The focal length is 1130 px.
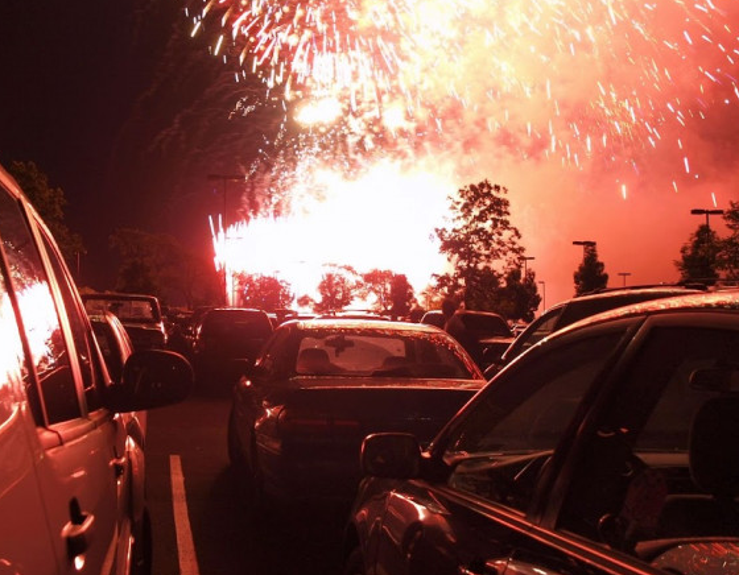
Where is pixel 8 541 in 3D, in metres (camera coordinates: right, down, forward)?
(-0.57, 0.40, 1.78)

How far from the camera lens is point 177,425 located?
1529 cm

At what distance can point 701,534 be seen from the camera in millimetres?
2642

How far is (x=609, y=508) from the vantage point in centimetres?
268

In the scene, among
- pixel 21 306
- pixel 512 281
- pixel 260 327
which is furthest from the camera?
pixel 512 281

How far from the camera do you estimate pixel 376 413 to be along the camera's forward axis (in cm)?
753

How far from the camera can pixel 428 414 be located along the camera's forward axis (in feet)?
24.5

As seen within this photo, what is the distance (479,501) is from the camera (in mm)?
3296

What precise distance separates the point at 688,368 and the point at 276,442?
9.94 feet

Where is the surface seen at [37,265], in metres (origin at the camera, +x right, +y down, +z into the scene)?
(-0.96, -0.06, 3.26)

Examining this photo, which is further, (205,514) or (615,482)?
(205,514)

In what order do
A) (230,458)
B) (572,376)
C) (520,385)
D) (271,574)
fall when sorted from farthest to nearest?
(572,376), (230,458), (271,574), (520,385)

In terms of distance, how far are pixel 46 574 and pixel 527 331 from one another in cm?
883

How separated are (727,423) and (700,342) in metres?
0.41

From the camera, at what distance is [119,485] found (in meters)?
3.97

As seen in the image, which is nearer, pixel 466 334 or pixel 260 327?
pixel 466 334

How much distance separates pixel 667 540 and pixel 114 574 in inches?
65.3

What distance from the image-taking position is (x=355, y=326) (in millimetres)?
9533

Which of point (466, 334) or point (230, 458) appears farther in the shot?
point (466, 334)

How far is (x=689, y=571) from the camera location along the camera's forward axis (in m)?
2.46

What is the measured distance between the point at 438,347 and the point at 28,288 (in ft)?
21.6

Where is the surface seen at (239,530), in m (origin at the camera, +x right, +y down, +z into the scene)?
(-0.94, 1.76, 8.19)

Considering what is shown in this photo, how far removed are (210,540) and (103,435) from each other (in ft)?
14.8
